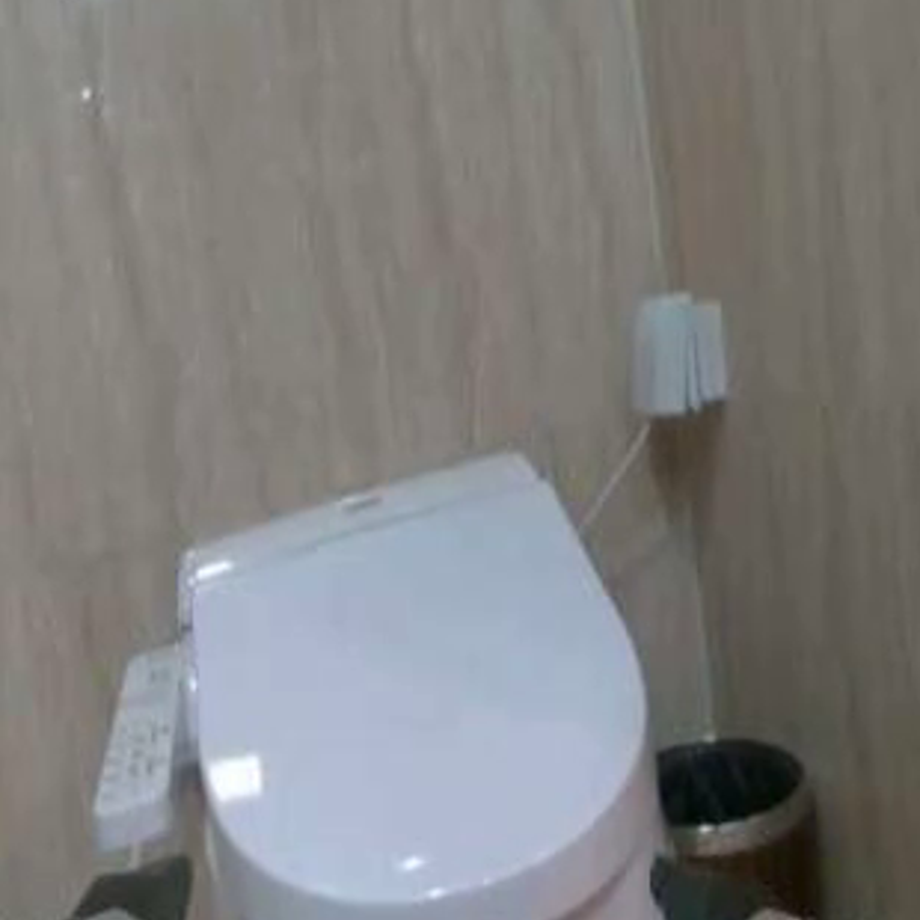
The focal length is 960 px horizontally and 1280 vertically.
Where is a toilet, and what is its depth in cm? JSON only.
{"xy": [414, 675], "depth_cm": 77.8}
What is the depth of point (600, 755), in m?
0.66
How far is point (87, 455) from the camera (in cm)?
120.9
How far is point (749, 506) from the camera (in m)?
1.16
